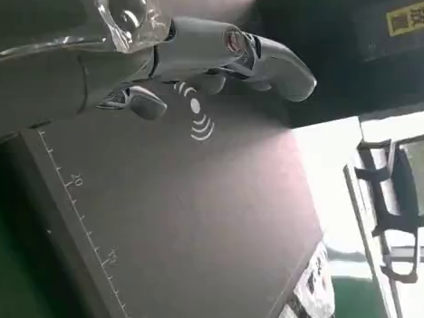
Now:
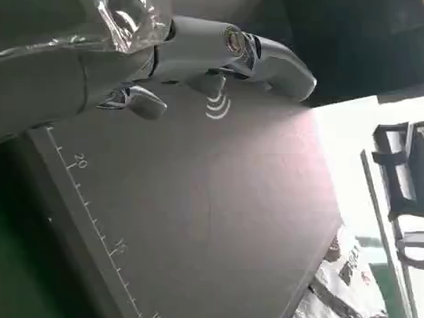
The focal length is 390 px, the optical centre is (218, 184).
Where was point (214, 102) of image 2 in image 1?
[199, 125]
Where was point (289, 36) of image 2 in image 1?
hidden
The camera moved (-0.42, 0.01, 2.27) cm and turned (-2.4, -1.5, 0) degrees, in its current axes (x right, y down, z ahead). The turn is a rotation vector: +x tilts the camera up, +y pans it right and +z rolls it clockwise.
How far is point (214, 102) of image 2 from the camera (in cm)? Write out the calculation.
Same point in image 1: (199, 125)
Lens distortion: small
Corrected for the turn = (199, 125) rotated by (2.4, 1.5, 0) degrees = (209, 108)
Shift in y = 108 − 102 = 6 px, too small to triangulate
Depth ≈ 29.1 cm
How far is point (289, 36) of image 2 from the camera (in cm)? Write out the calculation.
Same point in image 1: hidden, so can't triangulate
Depth ≈ 39.2 cm
